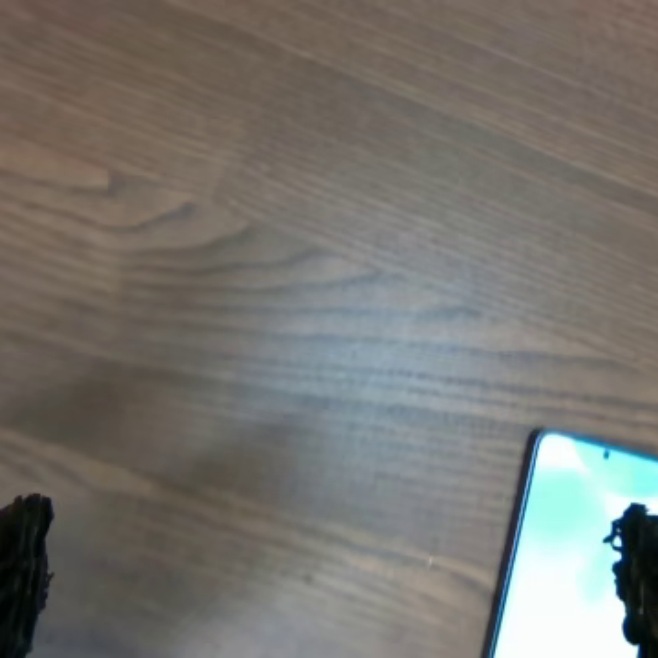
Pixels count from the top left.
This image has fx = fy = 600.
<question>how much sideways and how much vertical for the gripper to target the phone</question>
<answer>Right by 10.3 centimetres, then down by 17.2 centimetres.</answer>
